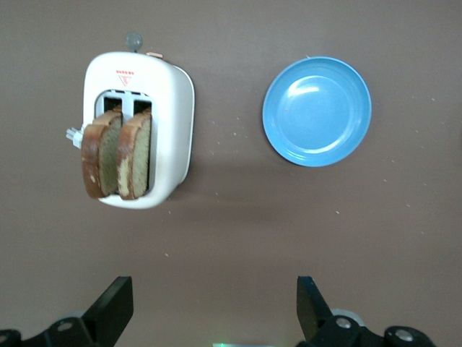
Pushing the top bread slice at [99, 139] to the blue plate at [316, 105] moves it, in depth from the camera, farther
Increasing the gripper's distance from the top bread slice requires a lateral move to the right.
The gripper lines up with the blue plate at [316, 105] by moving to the right.
